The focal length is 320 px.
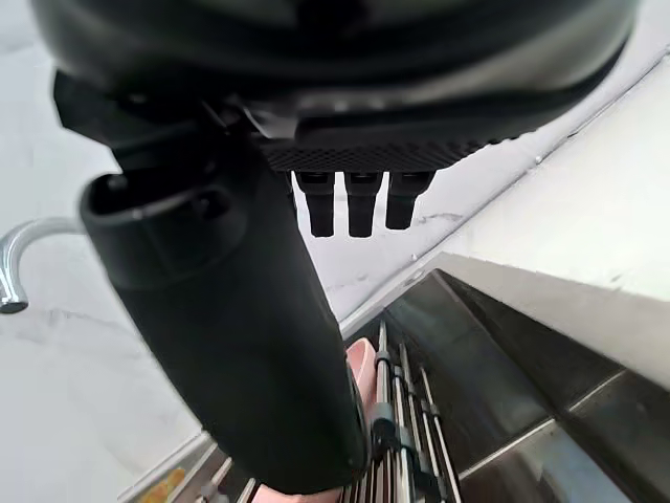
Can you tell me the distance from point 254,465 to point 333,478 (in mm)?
25

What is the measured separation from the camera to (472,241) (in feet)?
1.33

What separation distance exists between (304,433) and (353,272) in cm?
41.9

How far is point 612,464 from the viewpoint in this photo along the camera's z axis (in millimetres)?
115

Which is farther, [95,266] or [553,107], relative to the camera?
[95,266]

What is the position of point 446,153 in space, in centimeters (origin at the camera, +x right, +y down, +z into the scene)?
(2.3, -2.3, 6.9)

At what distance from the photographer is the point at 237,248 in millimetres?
50

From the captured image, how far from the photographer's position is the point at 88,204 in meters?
0.04

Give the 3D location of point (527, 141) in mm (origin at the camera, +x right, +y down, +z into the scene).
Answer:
(261, -161, 439)

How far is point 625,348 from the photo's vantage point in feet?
0.30

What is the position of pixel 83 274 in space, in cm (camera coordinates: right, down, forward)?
(-42.4, 2.8, 52.1)

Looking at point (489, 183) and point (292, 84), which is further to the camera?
point (489, 183)

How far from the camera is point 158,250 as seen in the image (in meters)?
0.04

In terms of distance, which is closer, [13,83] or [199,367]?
[199,367]

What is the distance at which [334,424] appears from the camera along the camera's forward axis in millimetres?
76

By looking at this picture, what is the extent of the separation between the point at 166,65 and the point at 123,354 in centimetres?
62.7

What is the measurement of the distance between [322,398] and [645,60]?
1.960 feet

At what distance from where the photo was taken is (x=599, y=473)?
0.13 meters

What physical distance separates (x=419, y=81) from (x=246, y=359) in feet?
0.17

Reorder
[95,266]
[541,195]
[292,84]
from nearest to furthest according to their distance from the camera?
[292,84] < [541,195] < [95,266]

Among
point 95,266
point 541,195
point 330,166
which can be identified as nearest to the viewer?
point 330,166

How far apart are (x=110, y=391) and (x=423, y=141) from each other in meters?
0.68

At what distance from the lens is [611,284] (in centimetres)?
20.9
